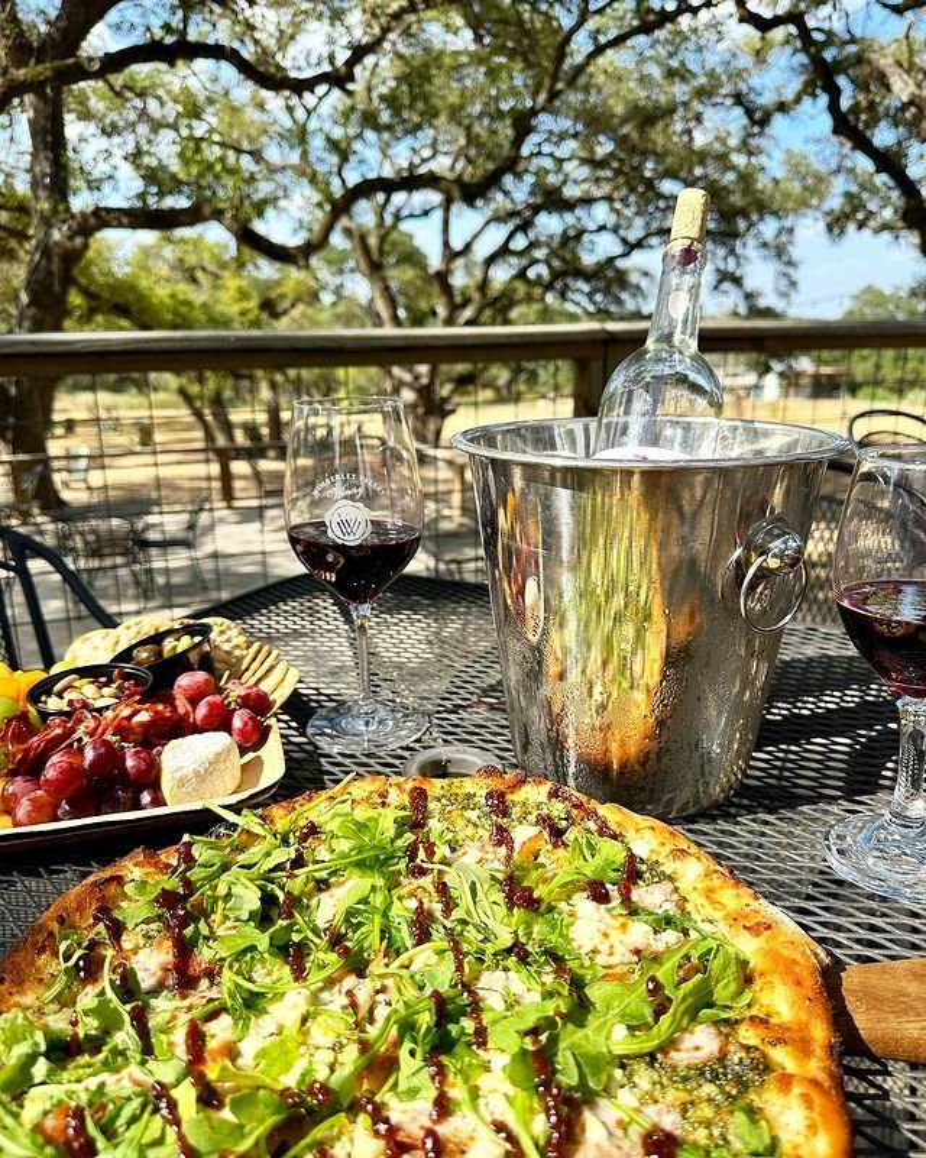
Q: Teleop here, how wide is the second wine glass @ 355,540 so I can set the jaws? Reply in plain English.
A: Just about 7.2 cm.
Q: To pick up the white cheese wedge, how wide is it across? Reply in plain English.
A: Approximately 3.9 cm.
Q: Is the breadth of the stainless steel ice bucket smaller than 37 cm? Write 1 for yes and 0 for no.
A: 1
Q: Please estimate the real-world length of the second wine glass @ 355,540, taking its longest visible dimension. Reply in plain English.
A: around 19.9 cm
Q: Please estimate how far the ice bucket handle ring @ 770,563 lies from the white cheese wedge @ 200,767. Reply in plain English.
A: It's about 28.4 cm.
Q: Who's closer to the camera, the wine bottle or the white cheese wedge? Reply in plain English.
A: The white cheese wedge is closest.
